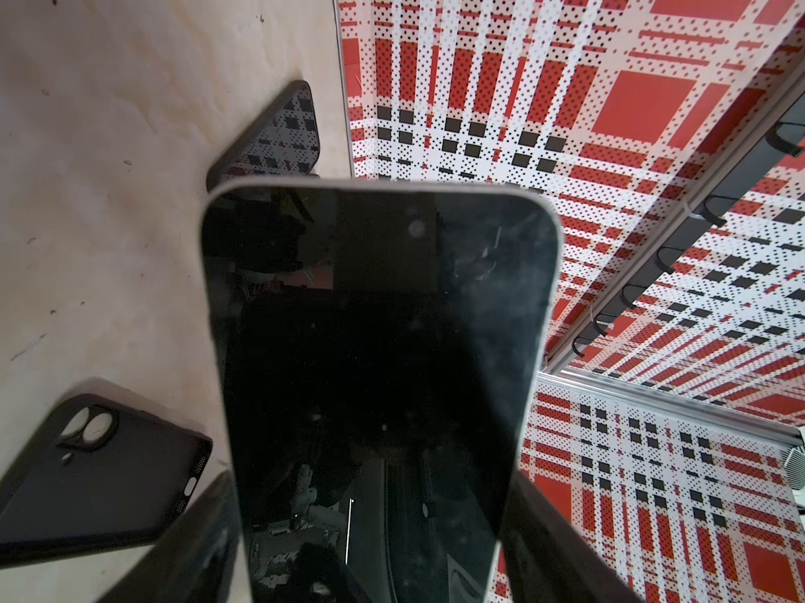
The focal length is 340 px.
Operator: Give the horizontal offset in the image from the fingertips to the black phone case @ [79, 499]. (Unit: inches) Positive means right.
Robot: -6.4
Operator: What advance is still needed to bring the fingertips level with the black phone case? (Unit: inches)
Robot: 2.5
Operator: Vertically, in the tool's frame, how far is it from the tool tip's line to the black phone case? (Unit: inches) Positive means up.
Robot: -3.6
